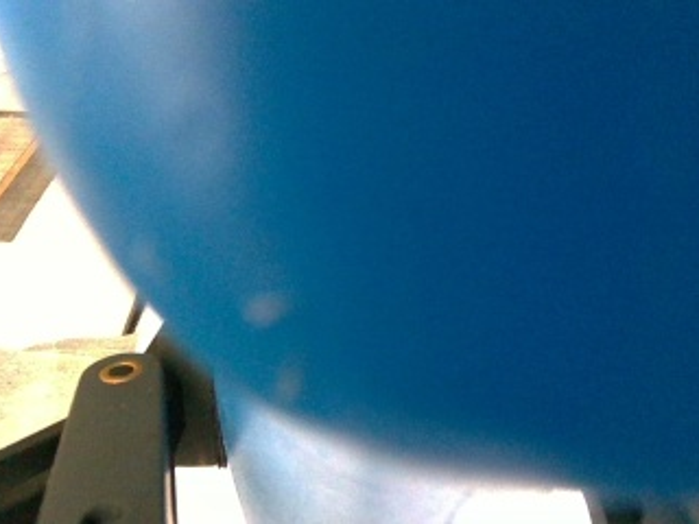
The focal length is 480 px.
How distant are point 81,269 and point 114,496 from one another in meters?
1.195

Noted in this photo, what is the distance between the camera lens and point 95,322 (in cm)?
98.5

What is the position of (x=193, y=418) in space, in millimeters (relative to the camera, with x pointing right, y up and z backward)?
(-28, -28, -83)

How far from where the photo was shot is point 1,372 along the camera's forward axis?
0.986 ft

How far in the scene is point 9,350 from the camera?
0.323 metres

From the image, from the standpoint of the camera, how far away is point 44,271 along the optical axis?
42.12 inches

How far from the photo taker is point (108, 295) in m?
1.037

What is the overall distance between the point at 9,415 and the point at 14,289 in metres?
0.937

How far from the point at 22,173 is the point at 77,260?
437mm

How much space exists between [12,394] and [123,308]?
778 millimetres

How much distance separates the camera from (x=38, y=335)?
37.51 inches

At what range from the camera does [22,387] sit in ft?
0.965

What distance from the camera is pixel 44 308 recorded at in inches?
39.35

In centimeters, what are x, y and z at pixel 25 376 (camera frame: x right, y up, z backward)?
(-21.8, -7.7, -30.1)

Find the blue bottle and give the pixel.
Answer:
(461, 219)
